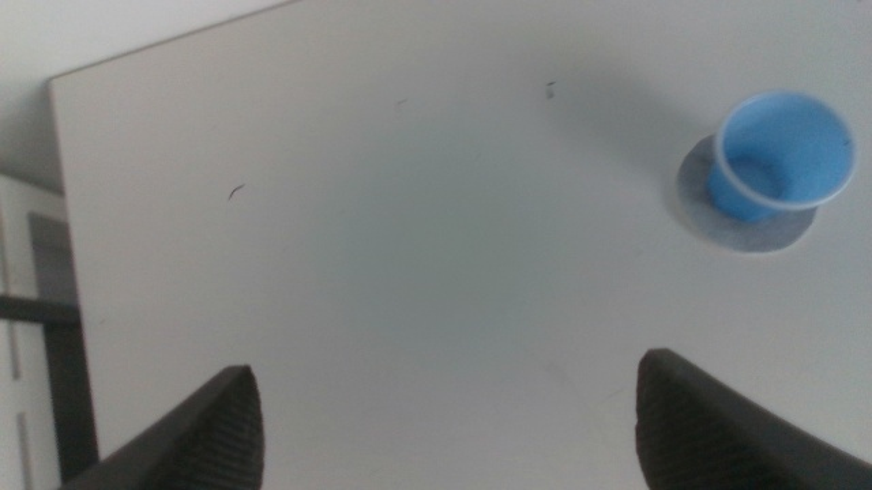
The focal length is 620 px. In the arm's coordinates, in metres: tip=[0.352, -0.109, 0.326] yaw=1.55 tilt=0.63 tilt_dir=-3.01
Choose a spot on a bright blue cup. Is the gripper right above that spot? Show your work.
Bright blue cup: at (782, 169)
Spot straight below the gripper: (499, 404)
Error right in the picture ~ 0.188 m
Error up in the picture ~ 0.142 m
Picture right, in the arm's axes = (cos(yaw), sin(yaw)) = (cos(1.55), sin(1.55)) = (0.021, 1.000)
Picture up, in the arm's axes = (-sin(yaw), cos(yaw)) = (-1.000, 0.021)
Move = error right * picture right + error up * picture up = 0.188 * (0.021, 1.000) + 0.142 * (-1.000, 0.021) = (-0.138, 0.191) m
Goal = tip + move = (0.352, -0.109) + (-0.138, 0.191) = (0.214, 0.082) m
Length of the move = sqrt((-0.138)**2 + 0.191**2) = 0.236 m
Lined up (within 0.02 m)? 0.236 >= 0.02, so no
